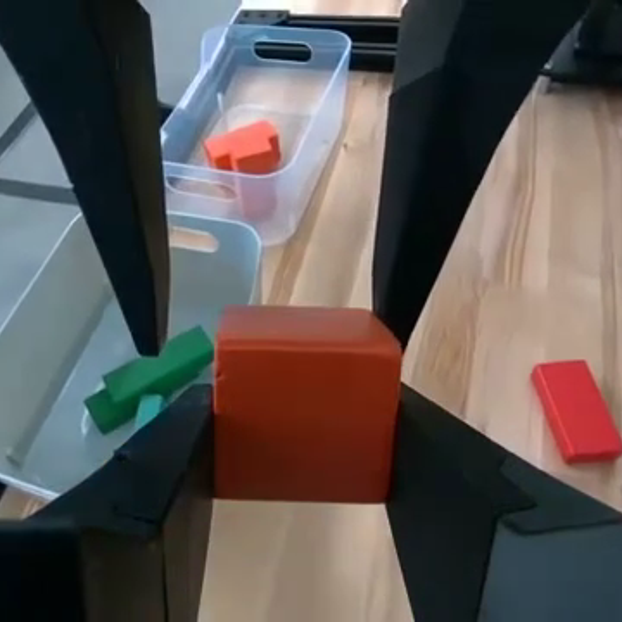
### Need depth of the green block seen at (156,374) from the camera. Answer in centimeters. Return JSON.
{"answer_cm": 36.7}

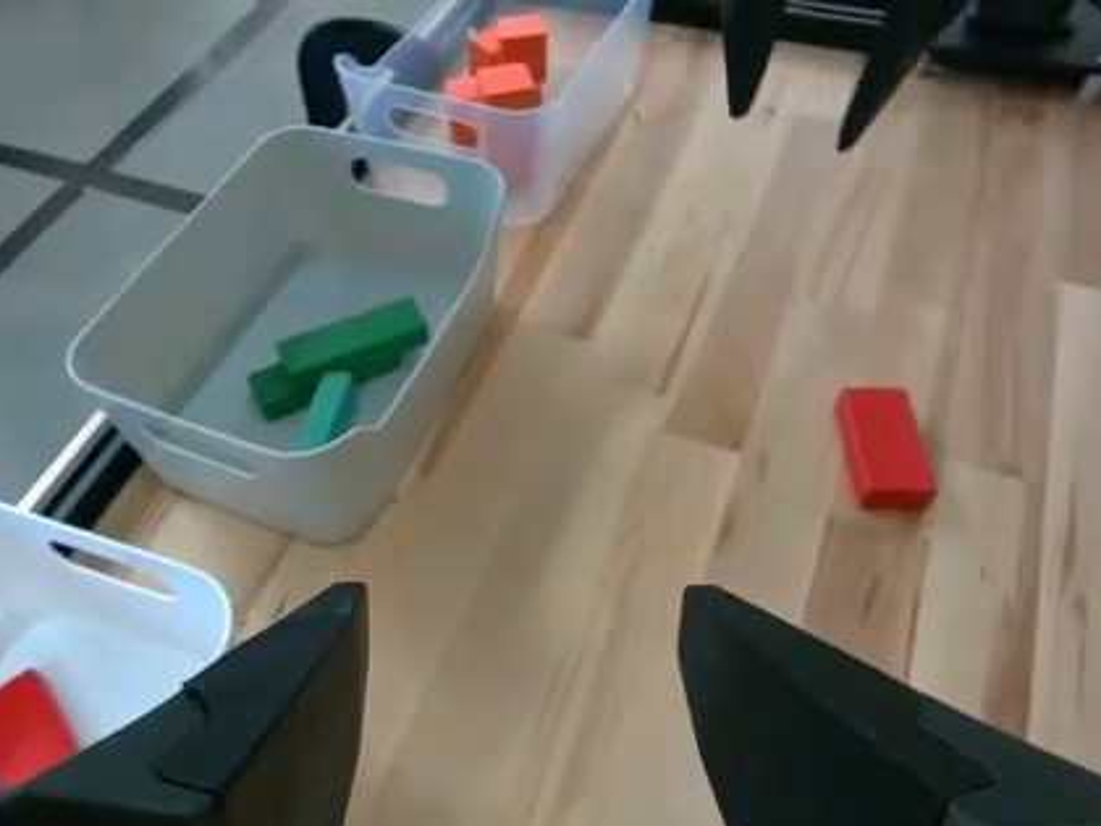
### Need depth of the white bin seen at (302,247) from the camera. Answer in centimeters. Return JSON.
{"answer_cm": 49.5}

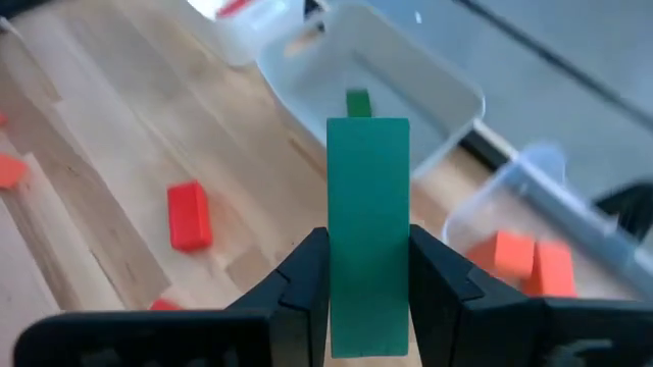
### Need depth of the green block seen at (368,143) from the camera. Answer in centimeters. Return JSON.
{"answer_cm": 9.5}

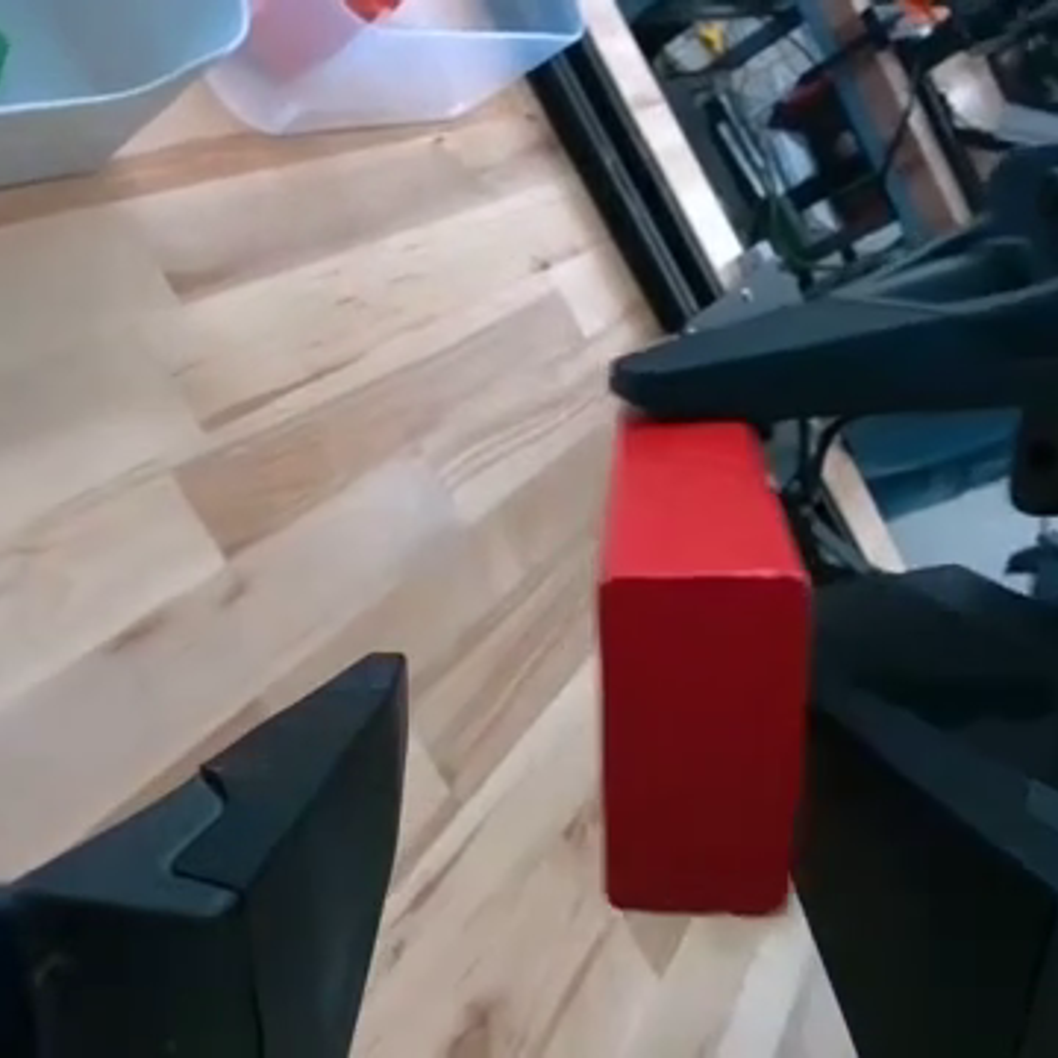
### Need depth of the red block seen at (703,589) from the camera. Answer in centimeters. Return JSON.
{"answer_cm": 8.0}

